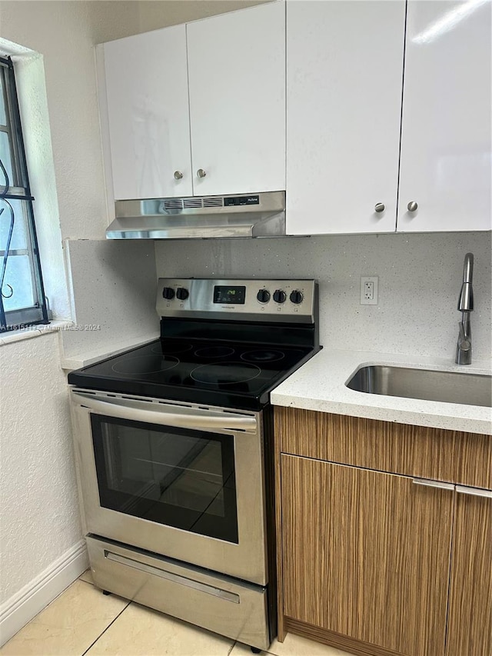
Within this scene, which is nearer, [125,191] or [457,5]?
[457,5]

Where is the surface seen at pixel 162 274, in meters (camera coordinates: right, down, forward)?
(-0.40, -0.26, 2.19)

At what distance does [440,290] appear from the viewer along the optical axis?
1.66 metres

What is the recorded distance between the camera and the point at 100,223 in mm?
1845

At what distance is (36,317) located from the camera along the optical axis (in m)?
1.72

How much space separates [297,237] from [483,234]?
2.21 feet

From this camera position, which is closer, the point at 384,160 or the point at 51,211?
the point at 384,160

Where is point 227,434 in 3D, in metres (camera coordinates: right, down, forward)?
(-0.06, 0.33, 1.38)

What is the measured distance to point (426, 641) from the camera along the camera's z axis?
1.32m

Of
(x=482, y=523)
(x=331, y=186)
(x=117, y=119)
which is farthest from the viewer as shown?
(x=117, y=119)

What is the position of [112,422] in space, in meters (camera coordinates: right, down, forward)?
(-0.48, 0.34, 1.61)

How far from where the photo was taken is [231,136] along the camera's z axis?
1554mm

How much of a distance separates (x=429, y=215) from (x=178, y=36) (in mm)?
1057

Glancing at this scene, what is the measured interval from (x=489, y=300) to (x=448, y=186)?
1.65 ft

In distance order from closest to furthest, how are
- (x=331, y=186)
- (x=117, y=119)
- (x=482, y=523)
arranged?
1. (x=482, y=523)
2. (x=331, y=186)
3. (x=117, y=119)

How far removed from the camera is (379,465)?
4.17ft

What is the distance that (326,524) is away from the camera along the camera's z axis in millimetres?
1376

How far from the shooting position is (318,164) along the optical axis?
145cm

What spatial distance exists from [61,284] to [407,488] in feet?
4.58

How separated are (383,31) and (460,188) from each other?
505 mm

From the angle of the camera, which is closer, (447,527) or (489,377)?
(447,527)

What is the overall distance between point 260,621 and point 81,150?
5.89 ft

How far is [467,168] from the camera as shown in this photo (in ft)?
4.18
